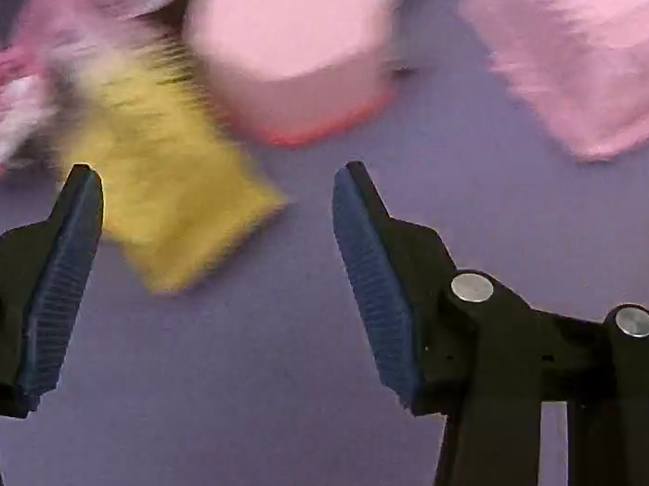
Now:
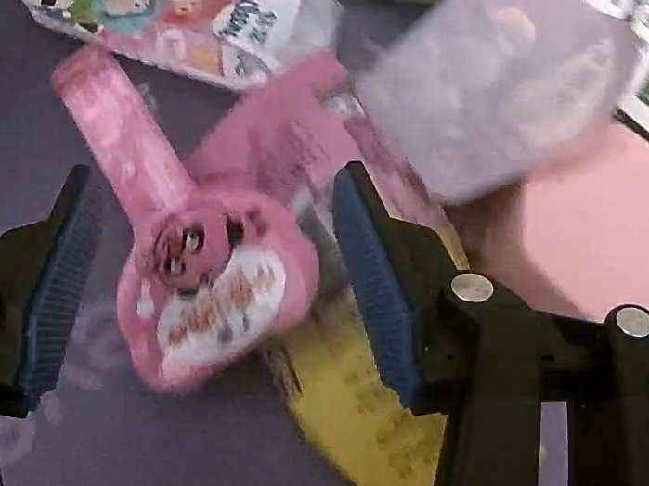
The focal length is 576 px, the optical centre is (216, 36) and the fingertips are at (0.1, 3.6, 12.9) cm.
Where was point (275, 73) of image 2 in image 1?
out of view
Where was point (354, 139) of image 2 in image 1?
out of view
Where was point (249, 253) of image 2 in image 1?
[18, 86]
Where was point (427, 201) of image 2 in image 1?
[152, 25]
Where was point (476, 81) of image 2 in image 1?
out of view
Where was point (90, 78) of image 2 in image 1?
out of view
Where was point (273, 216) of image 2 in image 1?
[32, 60]
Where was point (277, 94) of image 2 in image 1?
out of view
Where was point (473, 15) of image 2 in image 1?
out of view
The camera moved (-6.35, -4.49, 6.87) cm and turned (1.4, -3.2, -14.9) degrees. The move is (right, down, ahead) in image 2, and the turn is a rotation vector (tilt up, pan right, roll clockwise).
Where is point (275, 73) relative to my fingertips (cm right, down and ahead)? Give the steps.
Same point in image 1: out of view, so can't triangulate
Depth by eye: about 16.5 cm
Right of the camera = (x - centre x) * depth / focal length = (275 - 216) * 16.5 / 576 = 1.7 cm
Down from the camera = (y - centre y) * depth / focal length = (73 - 36) * 16.5 / 576 = 1.1 cm
From the fingertips = (right, down, depth) - fingertips = (1.7, 1.1, 16.5) - (0.1, 3.6, 12.9) = (1.6, -2.5, 3.6) cm
Would the fingertips close on that exact spot? no
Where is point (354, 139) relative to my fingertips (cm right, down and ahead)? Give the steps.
Same point in image 1: out of view, so can't triangulate
Depth by eye: about 13.9 cm
Right of the camera = (x - centre x) * depth / focal length = (354 - 216) * 13.9 / 576 = 3.3 cm
Down from the camera = (y - centre y) * depth / focal length = (139 - 36) * 13.9 / 576 = 2.5 cm
From the fingertips = (right, down, depth) - fingertips = (3.3, 2.5, 13.9) - (0.1, 3.6, 12.9) = (3.2, -1.1, 1.0) cm
Would the fingertips close on that exact spot? maybe
